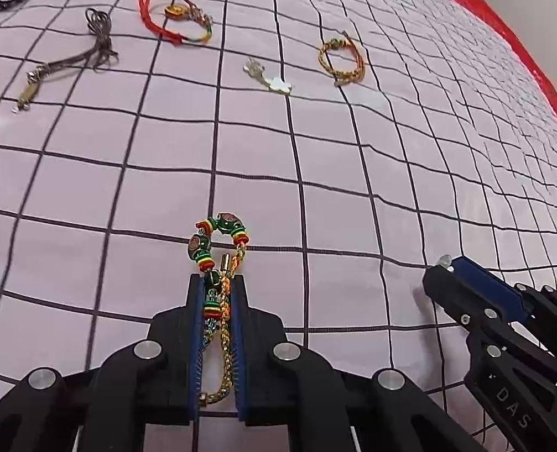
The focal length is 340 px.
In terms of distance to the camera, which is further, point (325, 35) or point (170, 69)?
point (325, 35)

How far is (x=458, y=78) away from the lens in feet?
1.14

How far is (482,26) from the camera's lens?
0.61 metres

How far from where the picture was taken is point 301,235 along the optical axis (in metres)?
0.17

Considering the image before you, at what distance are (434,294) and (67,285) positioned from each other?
0.18 m

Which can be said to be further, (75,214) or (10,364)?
(75,214)

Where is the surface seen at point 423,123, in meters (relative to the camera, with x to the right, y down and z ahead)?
(0.129, -0.085, 0.267)

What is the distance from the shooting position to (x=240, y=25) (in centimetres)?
24.4

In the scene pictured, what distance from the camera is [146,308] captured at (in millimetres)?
134

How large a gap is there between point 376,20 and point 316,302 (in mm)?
353

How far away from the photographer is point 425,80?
12.16 inches

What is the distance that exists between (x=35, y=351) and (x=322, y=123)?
0.682 feet

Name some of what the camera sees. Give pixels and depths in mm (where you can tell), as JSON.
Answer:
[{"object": "yellow braided bracelet", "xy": [341, 60]}, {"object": "checked sheet", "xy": [105, 217], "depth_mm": 143}, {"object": "brown cord necklace", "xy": [73, 57]}, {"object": "red-and-yellow bracelet", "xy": [175, 16]}, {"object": "white flower clip", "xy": [272, 80], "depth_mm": 224}]

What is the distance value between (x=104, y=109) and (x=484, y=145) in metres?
0.35

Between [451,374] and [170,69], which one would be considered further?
[170,69]

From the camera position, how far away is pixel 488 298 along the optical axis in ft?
0.53

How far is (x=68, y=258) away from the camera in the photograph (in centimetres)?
12.9

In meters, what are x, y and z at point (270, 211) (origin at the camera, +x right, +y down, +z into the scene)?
(-0.004, -0.007, 0.173)
